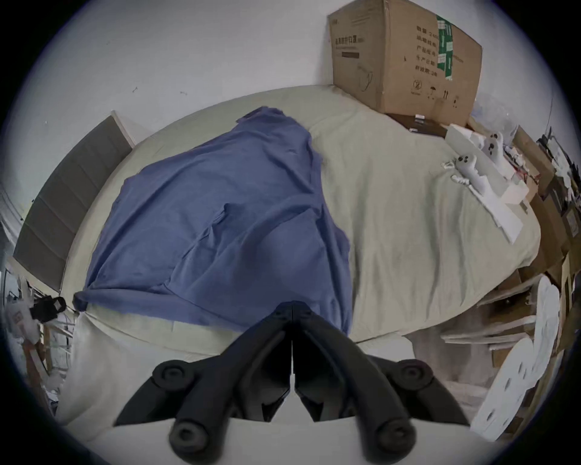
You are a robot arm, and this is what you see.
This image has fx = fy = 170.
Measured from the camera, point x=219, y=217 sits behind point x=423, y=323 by 11.1 cm.
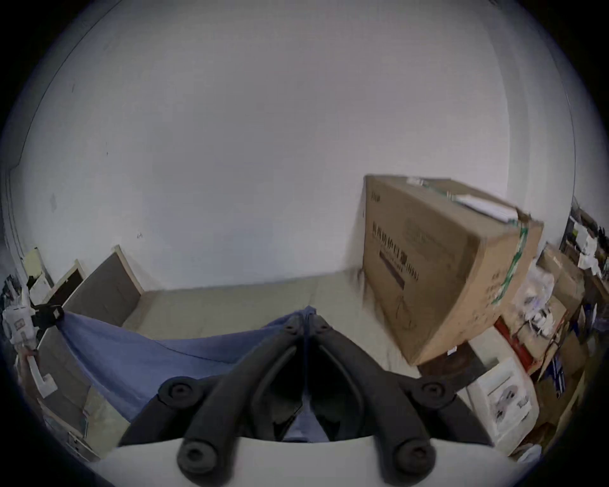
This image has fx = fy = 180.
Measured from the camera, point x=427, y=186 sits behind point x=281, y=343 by 50.2 cm.
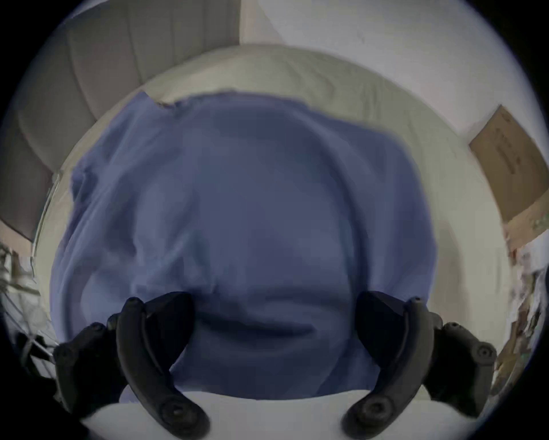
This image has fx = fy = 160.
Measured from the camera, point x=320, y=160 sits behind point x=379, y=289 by 2.8 cm.
